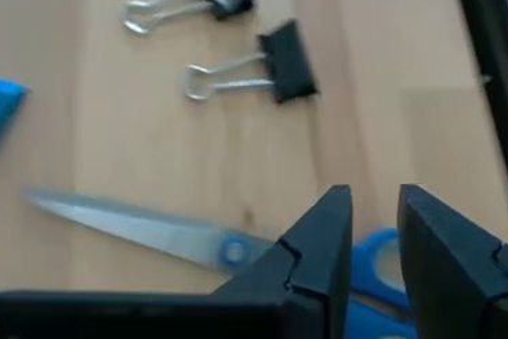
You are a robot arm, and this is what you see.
[request] The gripper tips — how far from the blue-handled scissors @ (221, 248) in millimetres? Roughly is fine. Digits only.
[reply] 82
